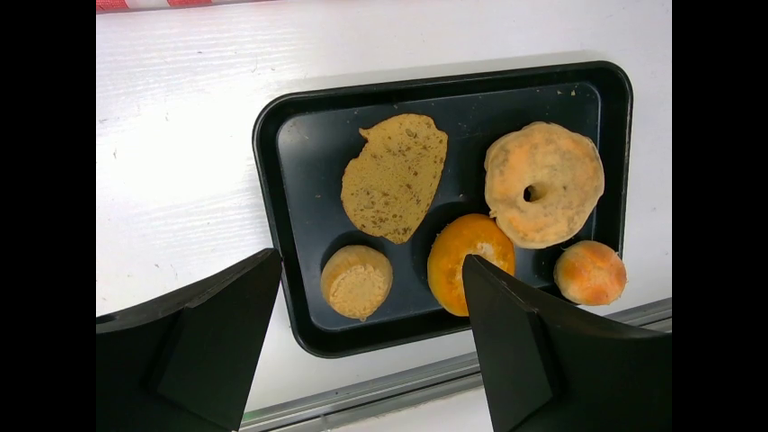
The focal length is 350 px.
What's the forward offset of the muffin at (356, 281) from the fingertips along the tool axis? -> 6.9 cm.
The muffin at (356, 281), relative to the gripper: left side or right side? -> Left.
